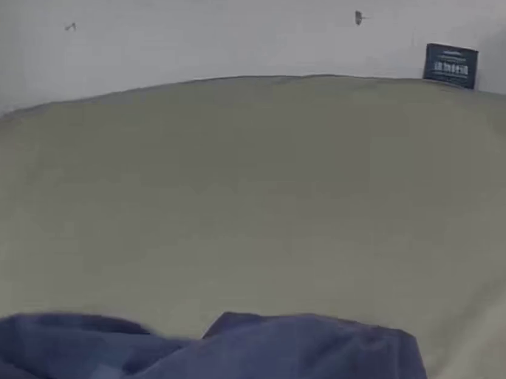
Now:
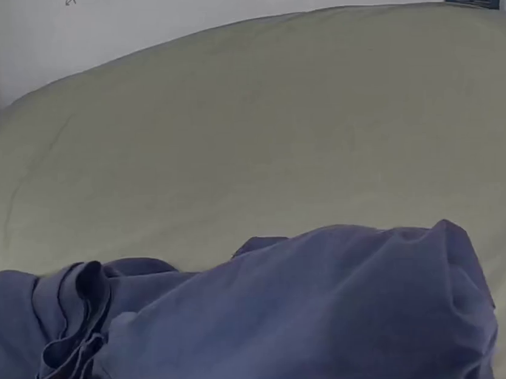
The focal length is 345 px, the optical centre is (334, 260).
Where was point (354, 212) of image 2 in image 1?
[317, 298]
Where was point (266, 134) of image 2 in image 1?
[243, 209]
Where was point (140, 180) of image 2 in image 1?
[122, 237]
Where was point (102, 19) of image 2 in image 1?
[98, 51]
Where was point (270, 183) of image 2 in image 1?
[243, 261]
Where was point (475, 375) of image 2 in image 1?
out of view
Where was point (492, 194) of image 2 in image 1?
[442, 287]
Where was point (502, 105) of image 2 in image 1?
[462, 197]
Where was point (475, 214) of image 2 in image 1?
[425, 306]
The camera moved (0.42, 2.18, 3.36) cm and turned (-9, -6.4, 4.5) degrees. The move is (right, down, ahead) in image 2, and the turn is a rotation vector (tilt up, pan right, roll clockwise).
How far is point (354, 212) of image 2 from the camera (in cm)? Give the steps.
Match in image 1: (317, 298)
Lens distortion: small
With the camera's turn undone = (317, 298) rotated by (9, 6.4, -4.5) degrees = (357, 243)
Disparity in y = 243 − 212 = 31 px
Pixels from centre = 243 − 260 = -17 px
Depth = (focal length × move down − pixels from centre × move ahead) ÷ disparity = (345 × 2.18 − (-17) × 3.36) ÷ 31 = (752.1 − (-57.12)) ÷ 31 = 809.22 ÷ 31 = 26.1 cm
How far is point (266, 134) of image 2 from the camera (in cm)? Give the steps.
Match in image 1: (243, 209)
Lens distortion: too large to triangulate
Depth by eye ≈ 34.4 cm
